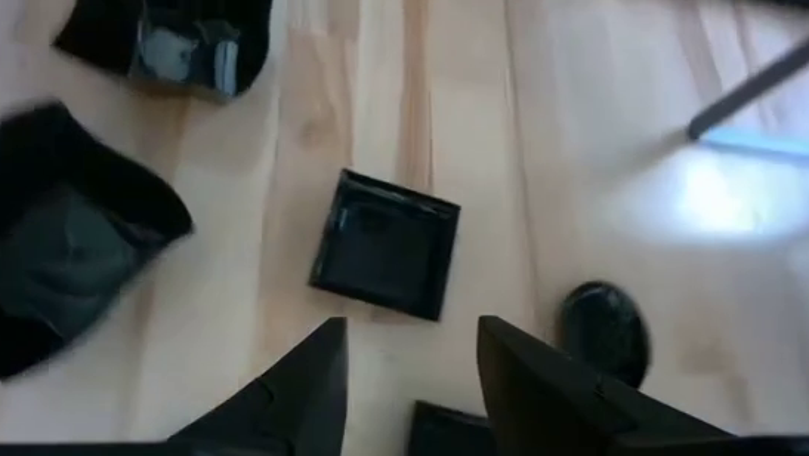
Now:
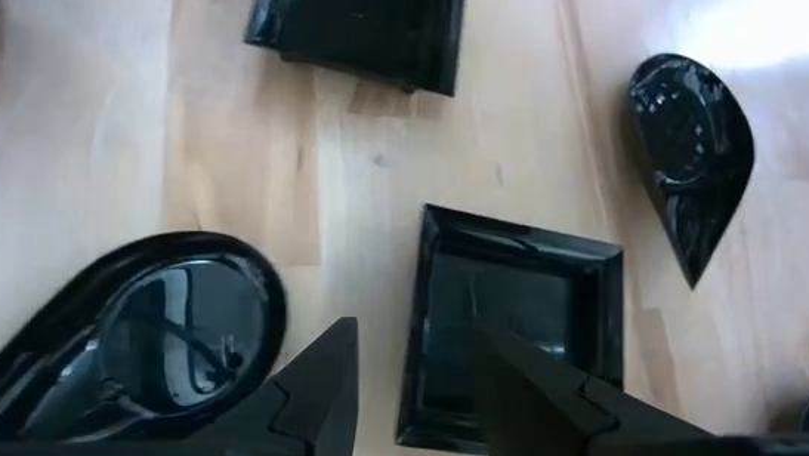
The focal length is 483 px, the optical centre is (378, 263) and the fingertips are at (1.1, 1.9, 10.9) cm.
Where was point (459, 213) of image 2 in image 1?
[442, 408]
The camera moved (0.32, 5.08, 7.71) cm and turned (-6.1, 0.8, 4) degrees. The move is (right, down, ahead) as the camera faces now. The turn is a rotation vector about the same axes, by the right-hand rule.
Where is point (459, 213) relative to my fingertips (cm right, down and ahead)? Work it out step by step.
In image 1: (442, 408)
Lens distortion: small
Without the rotation = (442, 408) rotated by (6.1, -0.8, -4) degrees = (442, 349)
Disparity in y = 349 − 213 = 136 px
Pixels from centre = 349 − 263 = 86 px
Depth = (focal length × move down − pixels from centre × move ahead) ÷ disparity = (483 × 5.08 − 86 × 7.71) ÷ 136 = (2453.64 − 663.06) ÷ 136 = 1790.58 ÷ 136 = 13.2 cm
Right of the camera = (x − centre x) × depth ÷ focal length = (459 − 378) × 13.2 ÷ 483 = 2.2 cm
Down from the camera = (y − centre y) × depth ÷ focal length = (213 − 263) × 13.2 ÷ 483 = -1.4 cm
From the fingertips = (right, down, depth) − fingertips = (2.2, -1.4, 13.2) − (1.1, 1.9, 10.9) = (1.1, -3.3, 2.3) cm
Between the fingers? no
